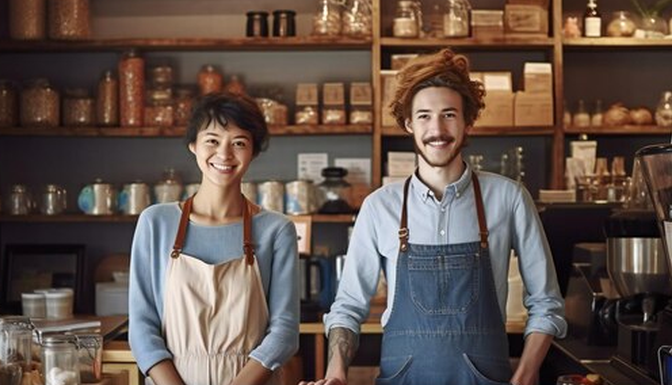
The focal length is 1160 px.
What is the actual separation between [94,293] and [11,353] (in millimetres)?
3400

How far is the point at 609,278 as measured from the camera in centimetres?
397

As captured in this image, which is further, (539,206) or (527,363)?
(539,206)

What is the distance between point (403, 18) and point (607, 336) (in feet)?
6.58

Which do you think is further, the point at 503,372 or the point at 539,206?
the point at 539,206

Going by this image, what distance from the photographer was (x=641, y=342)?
316cm

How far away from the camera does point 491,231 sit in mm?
2710

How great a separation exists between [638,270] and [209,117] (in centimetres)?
153

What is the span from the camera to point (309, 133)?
5256mm

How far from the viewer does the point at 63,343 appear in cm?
228

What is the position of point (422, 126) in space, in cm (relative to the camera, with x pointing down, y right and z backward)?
(-15, 20, -266)

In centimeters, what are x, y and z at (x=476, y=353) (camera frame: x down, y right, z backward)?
(37, 32, -267)

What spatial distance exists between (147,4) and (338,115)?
1.11 metres

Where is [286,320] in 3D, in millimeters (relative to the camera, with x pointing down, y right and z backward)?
(301, -116, -2743)

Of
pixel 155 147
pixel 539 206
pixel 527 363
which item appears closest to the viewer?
pixel 527 363

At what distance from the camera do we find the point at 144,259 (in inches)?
108

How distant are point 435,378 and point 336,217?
102 inches

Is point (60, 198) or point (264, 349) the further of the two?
point (60, 198)

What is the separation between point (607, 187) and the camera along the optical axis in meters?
5.16

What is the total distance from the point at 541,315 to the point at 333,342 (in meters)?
0.48

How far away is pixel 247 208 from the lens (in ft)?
9.14

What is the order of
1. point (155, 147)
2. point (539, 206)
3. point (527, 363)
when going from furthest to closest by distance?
point (155, 147) > point (539, 206) > point (527, 363)

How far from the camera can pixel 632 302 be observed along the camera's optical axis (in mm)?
3507
